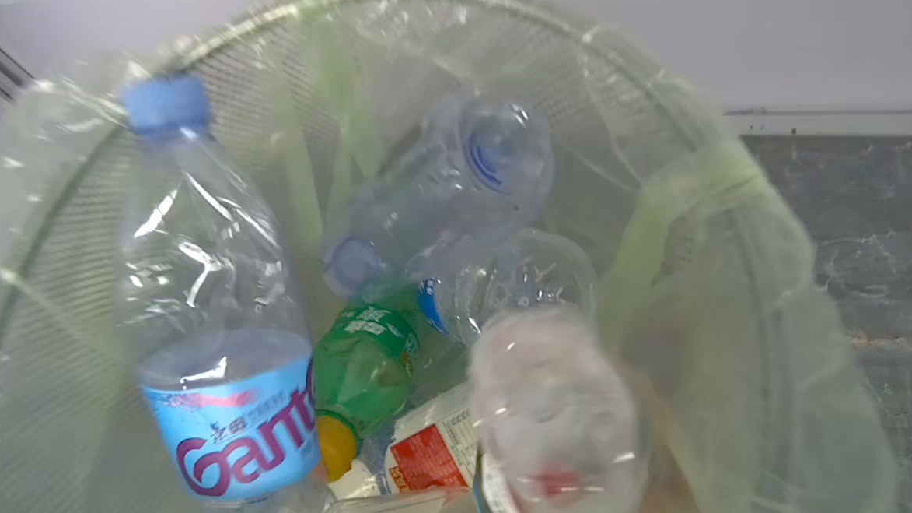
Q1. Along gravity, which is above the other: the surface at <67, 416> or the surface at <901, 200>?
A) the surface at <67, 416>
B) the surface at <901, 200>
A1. A) the surface at <67, 416>

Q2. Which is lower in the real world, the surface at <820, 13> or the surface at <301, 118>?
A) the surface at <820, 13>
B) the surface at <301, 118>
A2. A) the surface at <820, 13>

